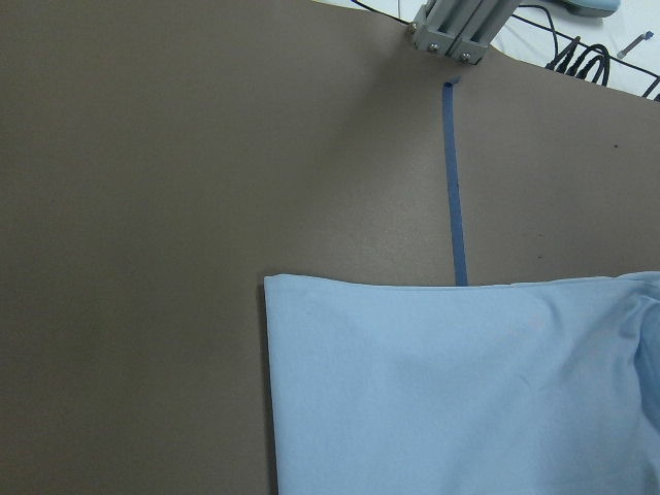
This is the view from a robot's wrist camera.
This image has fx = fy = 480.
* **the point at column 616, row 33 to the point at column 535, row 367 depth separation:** 35.7 centimeters
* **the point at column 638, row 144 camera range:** 47.7 centimeters
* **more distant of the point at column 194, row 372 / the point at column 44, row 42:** the point at column 44, row 42
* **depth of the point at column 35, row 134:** 30.4 centimeters
